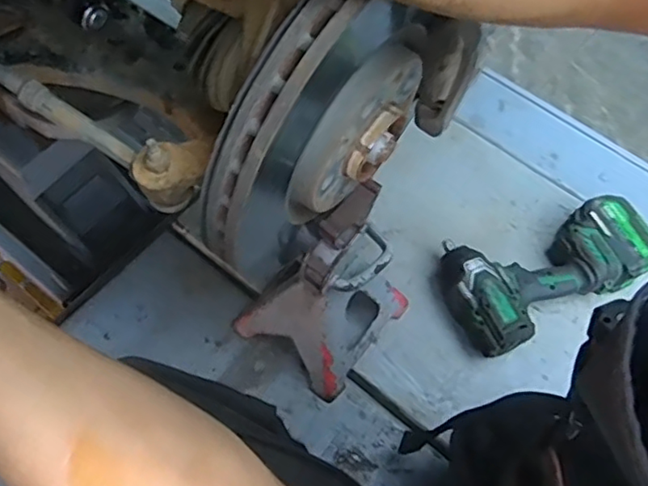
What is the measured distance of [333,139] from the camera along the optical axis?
43.9cm

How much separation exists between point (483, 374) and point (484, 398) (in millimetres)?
32

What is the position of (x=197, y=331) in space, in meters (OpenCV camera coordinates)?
(-0.178, 0.125, 0.811)

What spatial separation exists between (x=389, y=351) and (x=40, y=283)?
2.103 feet

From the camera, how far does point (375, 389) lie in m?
0.793

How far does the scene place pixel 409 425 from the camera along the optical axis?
2.522 ft

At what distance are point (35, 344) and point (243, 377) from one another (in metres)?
0.572

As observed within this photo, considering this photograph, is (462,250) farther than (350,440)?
Yes

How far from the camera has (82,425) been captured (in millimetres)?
231

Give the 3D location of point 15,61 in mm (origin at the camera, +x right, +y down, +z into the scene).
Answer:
(-293, -172, 545)

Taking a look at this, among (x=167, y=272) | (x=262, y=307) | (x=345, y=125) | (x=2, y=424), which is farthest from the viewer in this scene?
(x=167, y=272)

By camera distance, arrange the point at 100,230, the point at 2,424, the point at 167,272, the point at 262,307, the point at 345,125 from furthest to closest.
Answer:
the point at 100,230, the point at 167,272, the point at 262,307, the point at 345,125, the point at 2,424

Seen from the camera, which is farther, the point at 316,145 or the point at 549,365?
the point at 549,365

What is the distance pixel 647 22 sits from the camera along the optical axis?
33.2 cm

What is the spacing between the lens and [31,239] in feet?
3.430

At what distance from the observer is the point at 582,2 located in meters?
0.335

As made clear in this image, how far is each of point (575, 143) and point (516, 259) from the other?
258 mm

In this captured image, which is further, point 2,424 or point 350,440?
point 350,440

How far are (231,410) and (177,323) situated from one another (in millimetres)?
443

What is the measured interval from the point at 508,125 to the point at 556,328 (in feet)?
1.212

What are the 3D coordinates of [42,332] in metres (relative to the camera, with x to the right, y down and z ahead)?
(-0.122, 0.039, 0.244)

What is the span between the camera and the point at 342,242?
2.061ft

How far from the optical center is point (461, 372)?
0.806m
